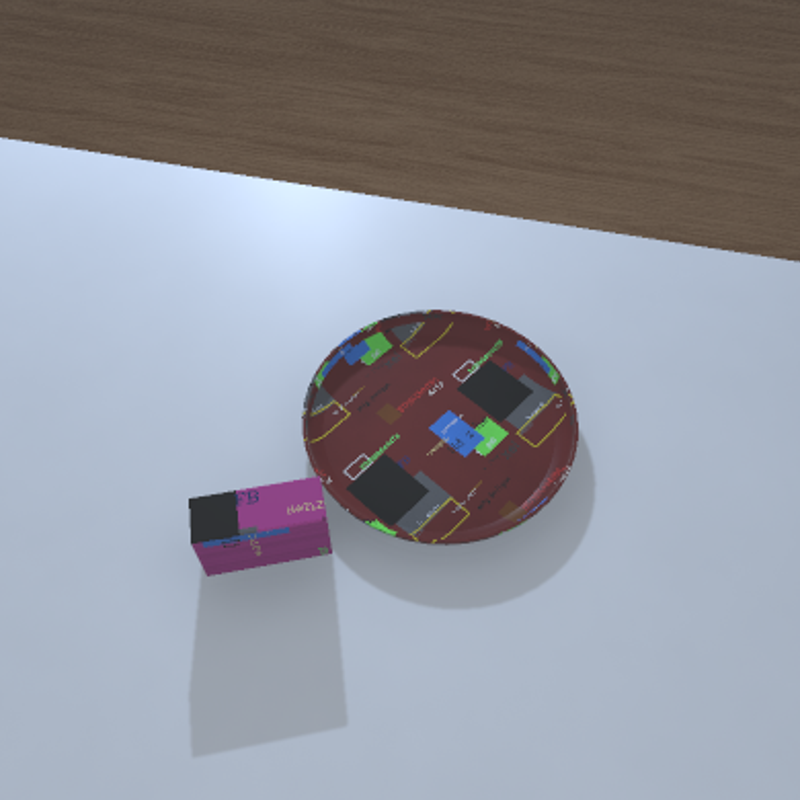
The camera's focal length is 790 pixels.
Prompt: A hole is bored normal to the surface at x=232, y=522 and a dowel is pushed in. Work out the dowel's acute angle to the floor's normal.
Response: ~0 deg

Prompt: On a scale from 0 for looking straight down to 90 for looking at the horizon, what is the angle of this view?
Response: ~34 deg

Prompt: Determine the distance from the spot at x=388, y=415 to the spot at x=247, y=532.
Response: ~0.107 m

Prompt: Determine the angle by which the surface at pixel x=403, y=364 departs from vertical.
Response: ~90 deg

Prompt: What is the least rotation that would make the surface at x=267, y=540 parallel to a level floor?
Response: ~89 deg

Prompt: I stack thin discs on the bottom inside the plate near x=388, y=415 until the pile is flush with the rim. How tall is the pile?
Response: ~0.010 m

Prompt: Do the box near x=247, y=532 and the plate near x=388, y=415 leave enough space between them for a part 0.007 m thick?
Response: no

